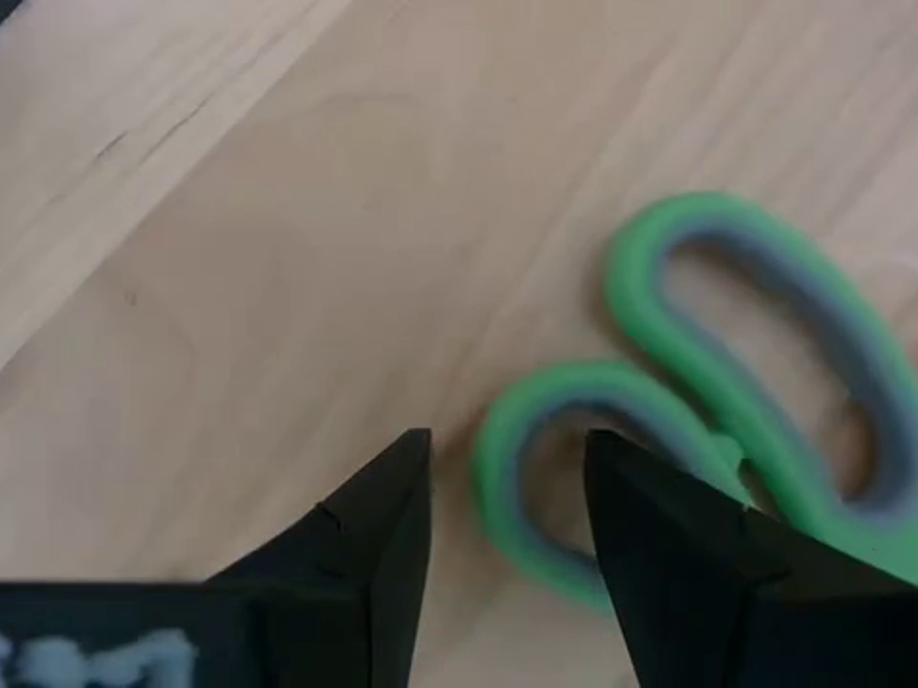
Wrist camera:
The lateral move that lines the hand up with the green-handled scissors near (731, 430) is 41 mm right.
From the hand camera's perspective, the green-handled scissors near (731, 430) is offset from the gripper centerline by 3 mm up.
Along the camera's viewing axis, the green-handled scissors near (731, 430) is 110 mm out.
